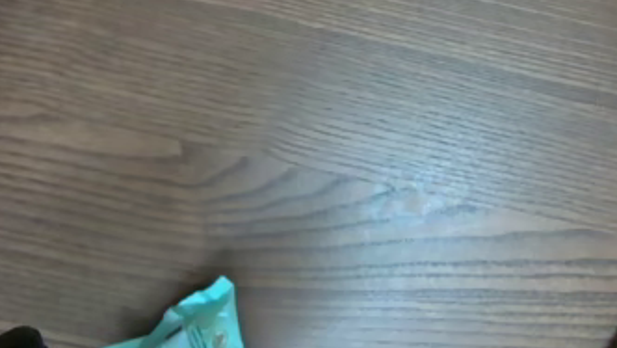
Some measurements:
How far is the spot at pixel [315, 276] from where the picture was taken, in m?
Somewhere near 0.374m.
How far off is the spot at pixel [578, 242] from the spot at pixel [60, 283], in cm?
Roughly 32.2cm in a straight line.
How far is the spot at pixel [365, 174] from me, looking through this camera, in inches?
That's 15.0in.
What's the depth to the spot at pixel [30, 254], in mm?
About 368mm from the camera.
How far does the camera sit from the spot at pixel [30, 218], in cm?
37.0cm, roughly.
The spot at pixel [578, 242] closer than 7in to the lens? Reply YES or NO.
NO
